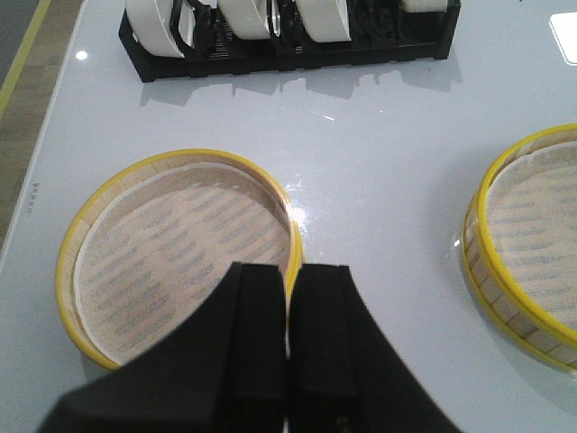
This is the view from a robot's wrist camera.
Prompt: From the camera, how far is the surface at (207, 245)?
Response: Approximately 432 mm.

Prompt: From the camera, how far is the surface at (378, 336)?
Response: Approximately 86 mm.

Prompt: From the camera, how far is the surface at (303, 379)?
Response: Approximately 75 mm.

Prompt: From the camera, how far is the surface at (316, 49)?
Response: Approximately 561 mm.

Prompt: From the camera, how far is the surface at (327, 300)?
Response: Approximately 99 mm.

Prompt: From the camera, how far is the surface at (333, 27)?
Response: Approximately 519 mm.

